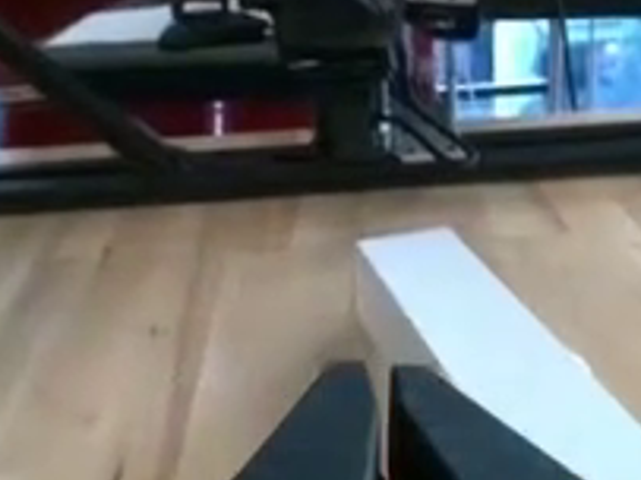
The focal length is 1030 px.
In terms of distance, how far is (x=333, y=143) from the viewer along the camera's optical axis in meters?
0.735

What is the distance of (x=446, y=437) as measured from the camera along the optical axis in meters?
0.085

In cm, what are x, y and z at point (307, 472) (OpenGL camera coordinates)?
(-0.1, -1.7, -7.7)

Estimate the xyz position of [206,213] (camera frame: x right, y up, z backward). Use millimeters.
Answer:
(-78, 18, -705)

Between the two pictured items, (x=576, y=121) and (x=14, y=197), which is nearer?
(x=14, y=197)

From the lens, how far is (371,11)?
55.5 centimetres

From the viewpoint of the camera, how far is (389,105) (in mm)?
733

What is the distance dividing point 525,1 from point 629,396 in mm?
676

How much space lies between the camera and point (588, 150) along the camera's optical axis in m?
0.742

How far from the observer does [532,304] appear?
0.543 m

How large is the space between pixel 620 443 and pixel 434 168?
0.421 m

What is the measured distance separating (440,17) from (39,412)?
1.069 ft

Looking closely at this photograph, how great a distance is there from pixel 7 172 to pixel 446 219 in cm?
33.6

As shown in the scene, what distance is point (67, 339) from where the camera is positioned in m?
0.536

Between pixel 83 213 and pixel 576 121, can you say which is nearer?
pixel 83 213

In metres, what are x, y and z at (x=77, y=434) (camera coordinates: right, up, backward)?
(-0.107, -0.085, -0.449)

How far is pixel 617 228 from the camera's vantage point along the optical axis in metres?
0.628

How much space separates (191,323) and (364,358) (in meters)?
0.104

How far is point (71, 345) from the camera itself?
20.92 inches

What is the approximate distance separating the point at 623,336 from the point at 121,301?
271mm
